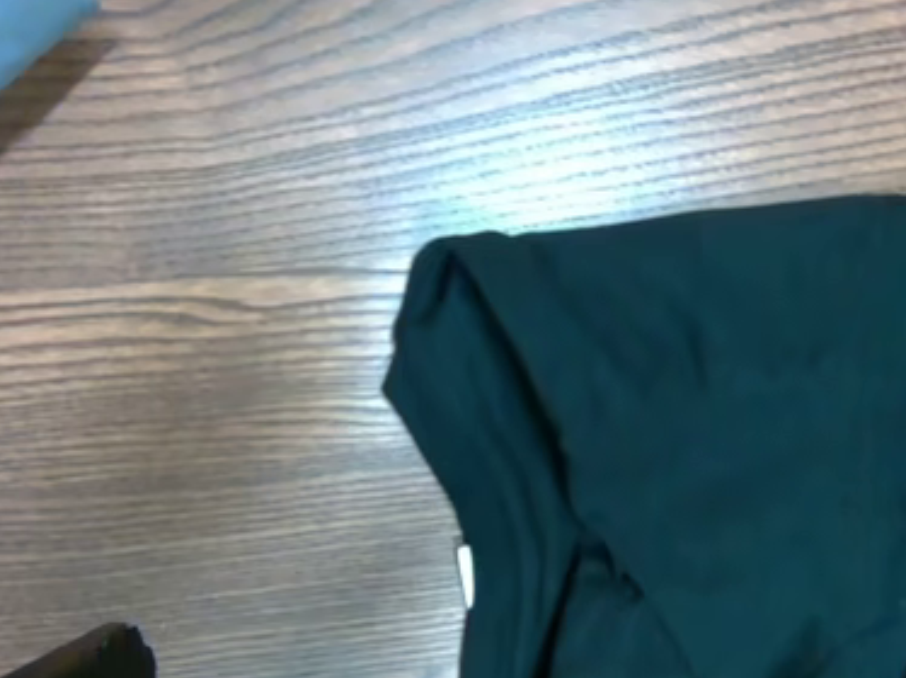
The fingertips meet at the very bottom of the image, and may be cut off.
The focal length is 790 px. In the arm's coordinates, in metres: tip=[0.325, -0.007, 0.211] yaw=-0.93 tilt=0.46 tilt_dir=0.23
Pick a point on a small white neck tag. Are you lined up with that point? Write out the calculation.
Small white neck tag: at (468, 570)
Where the gripper would land: (420, 454)
Error right in the image ≈ 0.018 m
Error up in the image ≈ -0.047 m
Image right, in the arm's axes = (cos(yaw), sin(yaw)) = (cos(-0.93), sin(-0.93)) = (0.598, -0.802)
Image up, in the arm's axes = (-sin(yaw), cos(yaw)) = (0.802, 0.598)
Move = error right × image right + error up × image up = 0.018 × (0.598, -0.802) + (-0.047) × (0.802, 0.598) = (-0.027, -0.043) m
Goal = tip + move = (0.325, -0.007) + (-0.027, -0.043) = (0.298, -0.050) m
Distance to move = √((-0.027)² + (-0.043)²) = 0.051 m
Lined up (within 0.02 m)? 0.051 ≥ 0.02, so no
